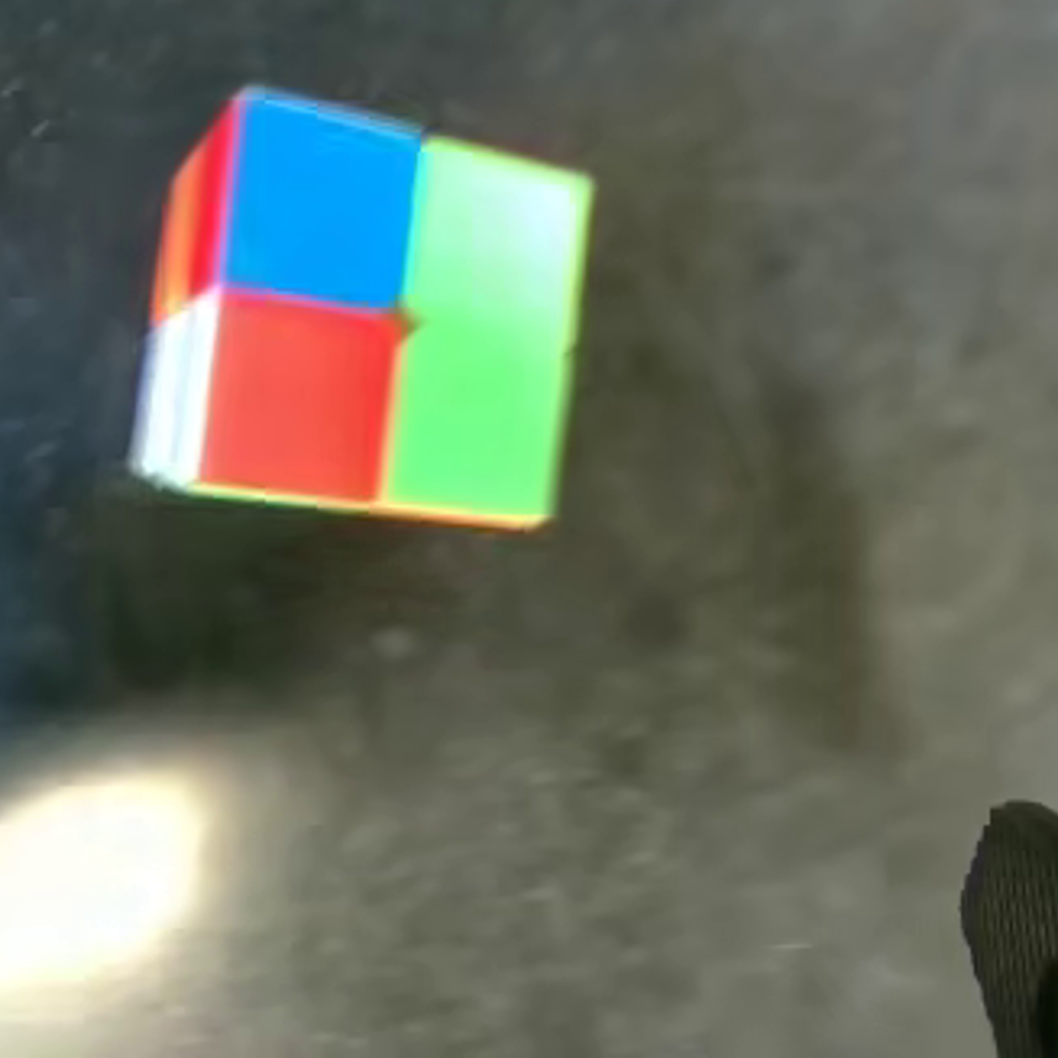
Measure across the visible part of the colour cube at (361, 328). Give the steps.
True size ≈ 5.0 cm
Endpoints: (340, 507), (387, 121)
Size in the image = sqrt((387 - 340)^2 + (507 - 121)^2) = 389 px
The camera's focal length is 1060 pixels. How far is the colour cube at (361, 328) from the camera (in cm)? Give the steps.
Depth = focal length * true size / size in the image = 1060 * 5.0 / 389 = 13.6 cm
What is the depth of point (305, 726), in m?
0.18
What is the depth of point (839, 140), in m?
0.23
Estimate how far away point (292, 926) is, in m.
0.18
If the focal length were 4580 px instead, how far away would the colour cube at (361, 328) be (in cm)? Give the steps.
Depth = focal length * true size / size in the image = 4580 * 5.0 / 389 = 58.9 cm
